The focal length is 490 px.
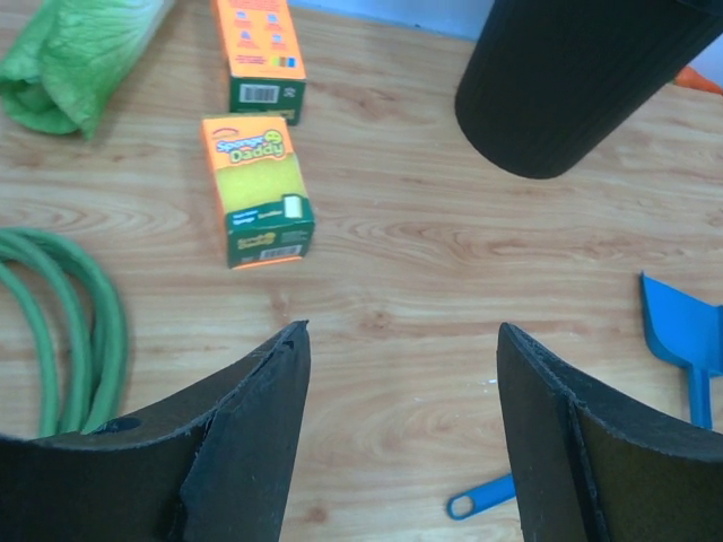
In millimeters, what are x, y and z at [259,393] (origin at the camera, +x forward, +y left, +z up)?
(96, 19, -24)

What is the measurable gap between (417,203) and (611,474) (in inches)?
19.10

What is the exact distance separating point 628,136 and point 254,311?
0.601 m

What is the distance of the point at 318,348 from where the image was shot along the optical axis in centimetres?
43.6

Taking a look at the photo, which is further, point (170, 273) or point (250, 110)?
point (250, 110)

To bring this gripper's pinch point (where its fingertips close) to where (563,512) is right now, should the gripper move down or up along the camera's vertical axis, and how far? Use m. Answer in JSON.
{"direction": "down", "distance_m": 0.023}

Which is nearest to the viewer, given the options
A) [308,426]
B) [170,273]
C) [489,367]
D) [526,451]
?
[526,451]

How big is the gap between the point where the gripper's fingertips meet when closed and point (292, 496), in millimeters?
284

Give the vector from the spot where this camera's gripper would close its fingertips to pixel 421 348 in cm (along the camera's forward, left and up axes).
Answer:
(31.0, -4.5, -5.4)

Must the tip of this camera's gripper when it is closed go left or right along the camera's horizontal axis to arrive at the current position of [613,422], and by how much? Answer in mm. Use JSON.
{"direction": "right", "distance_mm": 28}

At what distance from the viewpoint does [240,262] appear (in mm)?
441

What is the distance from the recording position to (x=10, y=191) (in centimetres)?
43.7

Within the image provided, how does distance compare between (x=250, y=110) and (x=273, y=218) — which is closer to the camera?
(x=273, y=218)

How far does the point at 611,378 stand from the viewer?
493mm

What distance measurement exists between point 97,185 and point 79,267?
0.097m

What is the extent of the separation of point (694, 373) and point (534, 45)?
0.386 metres

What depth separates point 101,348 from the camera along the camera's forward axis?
37.4 centimetres

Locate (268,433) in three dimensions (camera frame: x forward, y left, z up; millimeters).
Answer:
(103, 19, -34)

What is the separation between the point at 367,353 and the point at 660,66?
14.81 inches

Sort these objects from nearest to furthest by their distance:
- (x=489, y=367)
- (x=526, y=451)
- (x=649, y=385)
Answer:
(x=526, y=451) → (x=489, y=367) → (x=649, y=385)

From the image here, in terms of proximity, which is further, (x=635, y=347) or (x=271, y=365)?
(x=635, y=347)

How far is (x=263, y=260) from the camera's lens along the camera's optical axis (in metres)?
0.453

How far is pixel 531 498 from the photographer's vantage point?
10.1 cm

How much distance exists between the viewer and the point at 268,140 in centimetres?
44.1

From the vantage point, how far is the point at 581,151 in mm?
558

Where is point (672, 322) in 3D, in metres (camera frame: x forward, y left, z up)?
(0.543, -0.368, -0.061)

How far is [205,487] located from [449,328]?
0.418m
